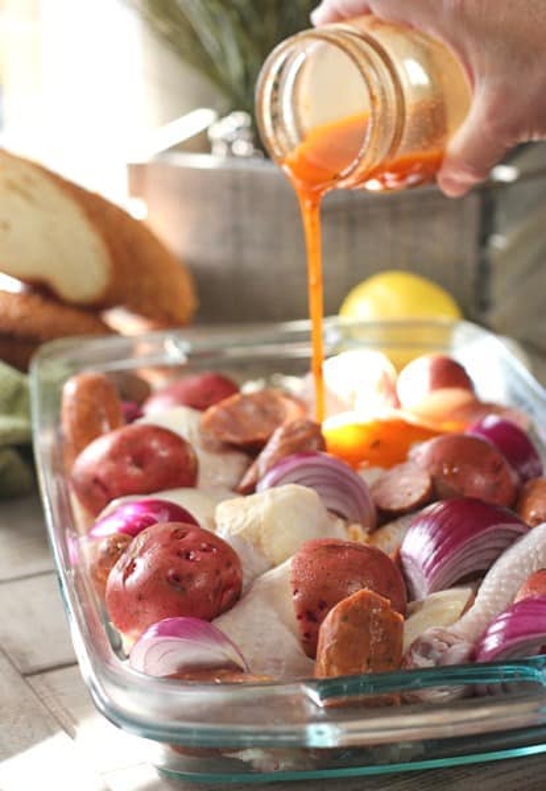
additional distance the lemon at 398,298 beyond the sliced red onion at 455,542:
47.0 cm.
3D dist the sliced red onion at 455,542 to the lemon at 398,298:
48.7 cm.
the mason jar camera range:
103.3 cm.
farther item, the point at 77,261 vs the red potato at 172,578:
The point at 77,261.
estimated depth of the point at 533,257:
173.0 cm.
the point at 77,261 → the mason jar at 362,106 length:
25.8 cm.
